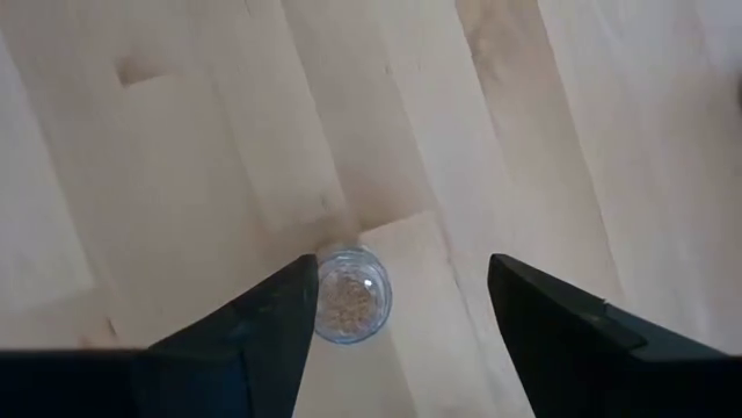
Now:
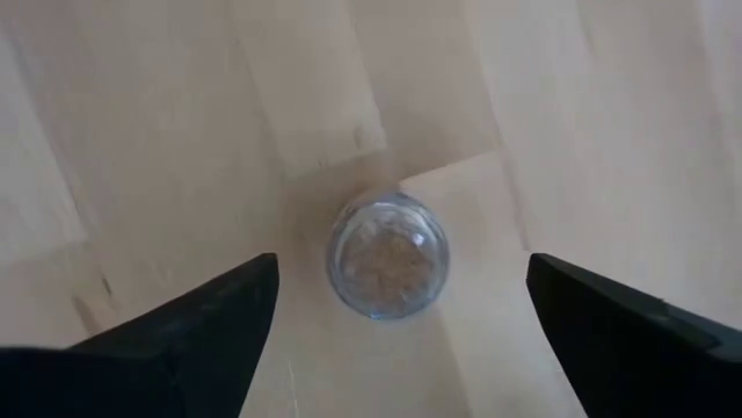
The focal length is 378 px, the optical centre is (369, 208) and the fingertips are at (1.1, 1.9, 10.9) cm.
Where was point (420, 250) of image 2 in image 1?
[369, 291]
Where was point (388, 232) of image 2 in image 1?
[346, 279]
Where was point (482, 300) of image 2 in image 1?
[424, 324]
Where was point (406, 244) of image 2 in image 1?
[359, 287]
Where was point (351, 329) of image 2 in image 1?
[321, 353]
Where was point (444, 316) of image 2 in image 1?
[394, 338]
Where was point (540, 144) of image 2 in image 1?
[466, 203]
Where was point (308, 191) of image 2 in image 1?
[285, 241]
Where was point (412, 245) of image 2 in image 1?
[363, 288]
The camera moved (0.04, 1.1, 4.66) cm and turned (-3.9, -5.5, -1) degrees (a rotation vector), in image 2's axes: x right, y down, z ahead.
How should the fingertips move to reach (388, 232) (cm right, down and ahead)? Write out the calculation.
In image 1: (346, 279)
Lens distortion: small
With the camera's turn undone = (346, 279) rotated by (3.9, 5.5, 1) degrees = (381, 252)
Parallax in y = 252 - 232 = 20 px
Pixels from centre = 252 - 208 = 44 px
Depth = (focal length * move down - pixels from centre * move ahead) / parallax = (378 * 1.1 - 44 * 4.66) / 20 = (415.8 - 205.04) / 20 = 210.76 / 20 = 10.5 cm
Right of the camera = (x - centre x) * depth / focal length = (388 - 369) * 10.5 / 378 = 0.5 cm
Down from the camera = (y - centre y) * depth / focal length = (232 - 208) * 10.5 / 378 = 0.7 cm
From the fingertips = (right, down, depth) - fingertips = (0.5, 0.7, 10.5) - (1.1, 1.9, 10.9) = (-0.6, -1.2, -0.4) cm
Between the fingers? maybe
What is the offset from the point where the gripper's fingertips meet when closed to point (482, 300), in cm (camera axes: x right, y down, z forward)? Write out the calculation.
In image 1: (424, 324)
Lens distortion: small, but the parallax is too slight for a reliable depth
Estimated depth: about 17.2 cm
Right of the camera = (x - centre x) * depth / focal length = (482 - 369) * 17.2 / 378 = 5.1 cm
Down from the camera = (y - centre y) * depth / focal length = (300 - 208) * 17.2 / 378 = 4.2 cm
From the fingertips = (right, down, depth) - fingertips = (5.1, 4.2, 17.2) - (1.1, 1.9, 10.9) = (4.0, 2.3, 6.3) cm
Between the fingers? no
